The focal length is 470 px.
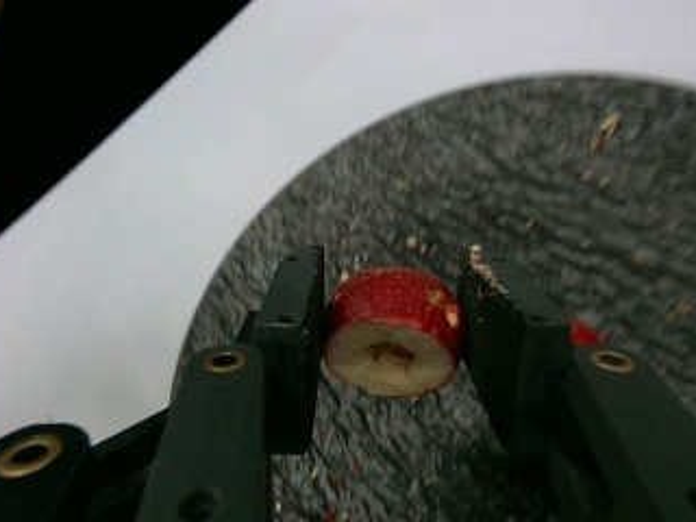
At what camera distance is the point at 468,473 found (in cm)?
12.3

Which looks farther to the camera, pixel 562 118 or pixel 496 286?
pixel 562 118

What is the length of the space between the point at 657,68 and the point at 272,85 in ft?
0.801

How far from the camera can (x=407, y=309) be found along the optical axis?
0.094 meters

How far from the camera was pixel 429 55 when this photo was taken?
27.3 cm

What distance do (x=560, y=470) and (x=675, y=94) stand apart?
0.137 metres

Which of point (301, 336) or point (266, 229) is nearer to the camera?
point (301, 336)

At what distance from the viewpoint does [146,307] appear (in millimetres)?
255

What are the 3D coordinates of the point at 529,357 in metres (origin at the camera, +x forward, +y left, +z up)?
(0.074, -0.029, -0.015)

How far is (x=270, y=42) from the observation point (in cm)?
39.8

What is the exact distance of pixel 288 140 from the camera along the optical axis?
0.950 feet

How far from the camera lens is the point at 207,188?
11.85 inches

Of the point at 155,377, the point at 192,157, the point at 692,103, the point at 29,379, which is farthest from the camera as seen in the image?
the point at 192,157

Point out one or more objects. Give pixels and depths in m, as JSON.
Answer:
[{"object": "fruit slice", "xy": [392, 329], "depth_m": 0.094}]

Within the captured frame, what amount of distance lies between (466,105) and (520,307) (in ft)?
0.458

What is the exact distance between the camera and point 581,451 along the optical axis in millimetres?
64

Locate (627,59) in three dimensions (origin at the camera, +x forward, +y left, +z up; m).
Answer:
(0.198, -0.120, 0.086)

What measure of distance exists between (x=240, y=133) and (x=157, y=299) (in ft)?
0.430
